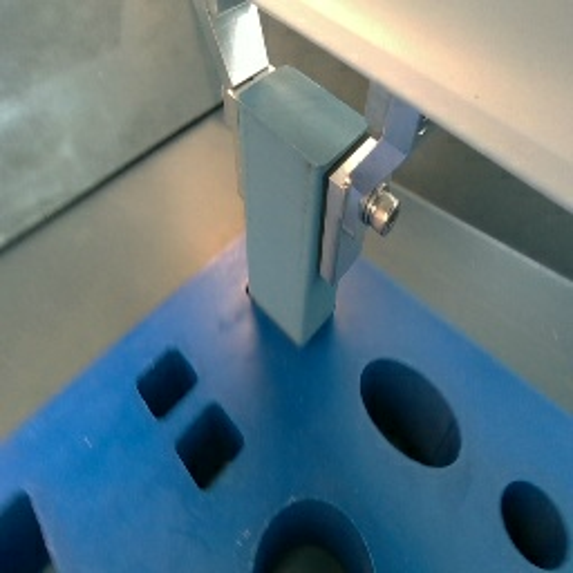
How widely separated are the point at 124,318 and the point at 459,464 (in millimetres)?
215

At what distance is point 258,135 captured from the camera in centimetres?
12.0

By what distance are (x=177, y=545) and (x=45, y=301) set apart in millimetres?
199

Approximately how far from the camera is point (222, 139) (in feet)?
1.20

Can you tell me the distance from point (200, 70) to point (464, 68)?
376 mm

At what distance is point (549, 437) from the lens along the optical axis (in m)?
0.14

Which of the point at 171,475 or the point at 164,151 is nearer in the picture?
the point at 171,475

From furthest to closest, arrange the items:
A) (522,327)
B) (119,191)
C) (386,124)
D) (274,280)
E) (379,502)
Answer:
(119,191)
(522,327)
(274,280)
(379,502)
(386,124)

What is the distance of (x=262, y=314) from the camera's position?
182 mm

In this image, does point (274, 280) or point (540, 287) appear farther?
point (540, 287)

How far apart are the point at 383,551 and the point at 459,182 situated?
0.23 metres

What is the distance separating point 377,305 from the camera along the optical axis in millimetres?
183

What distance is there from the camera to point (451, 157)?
11.01 inches

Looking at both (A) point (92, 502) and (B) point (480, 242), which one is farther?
(B) point (480, 242)

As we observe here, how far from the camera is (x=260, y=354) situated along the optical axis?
6.68 inches

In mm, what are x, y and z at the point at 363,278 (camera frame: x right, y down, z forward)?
(46, -3, 193)

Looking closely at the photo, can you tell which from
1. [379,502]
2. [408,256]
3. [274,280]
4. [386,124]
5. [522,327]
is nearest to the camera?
[386,124]

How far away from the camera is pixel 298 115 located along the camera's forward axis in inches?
4.58

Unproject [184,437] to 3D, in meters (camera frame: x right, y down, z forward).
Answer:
(-0.042, 0.050, 0.154)

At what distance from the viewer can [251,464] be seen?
142 mm

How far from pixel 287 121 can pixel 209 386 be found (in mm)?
95

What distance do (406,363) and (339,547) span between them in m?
0.07

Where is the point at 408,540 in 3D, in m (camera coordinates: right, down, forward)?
(0.047, 0.070, 0.126)
